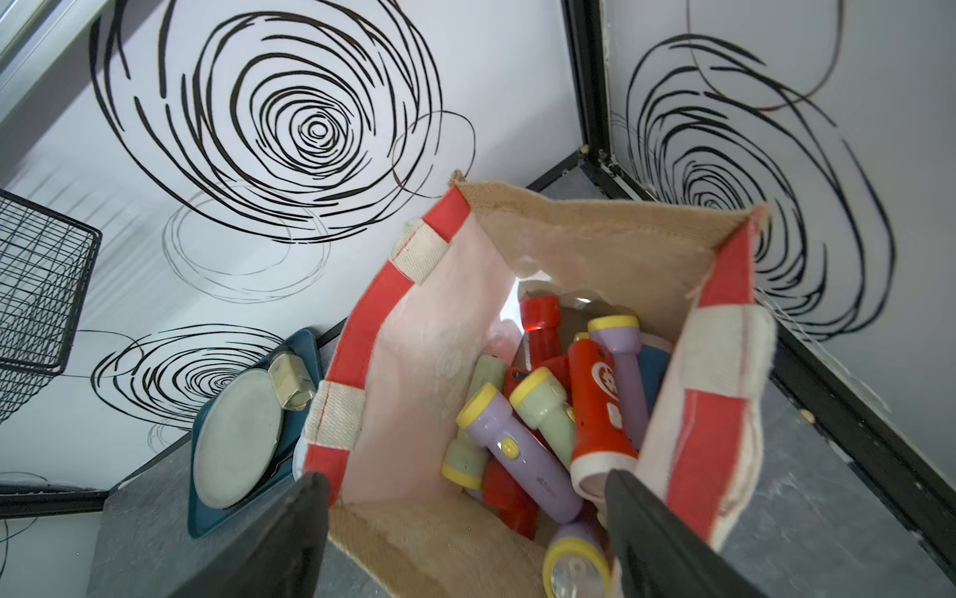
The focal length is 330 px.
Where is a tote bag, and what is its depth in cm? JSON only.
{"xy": [414, 414], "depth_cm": 29.4}
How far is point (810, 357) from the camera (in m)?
0.344
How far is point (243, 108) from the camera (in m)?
0.340
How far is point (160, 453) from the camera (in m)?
0.702
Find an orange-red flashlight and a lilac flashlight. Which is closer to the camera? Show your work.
Orange-red flashlight: pixel (600, 408), depth: about 24.9 cm
Lilac flashlight: pixel (522, 456), depth: about 27.8 cm
Comparison: 24.9 < 27.8
Answer: orange-red flashlight
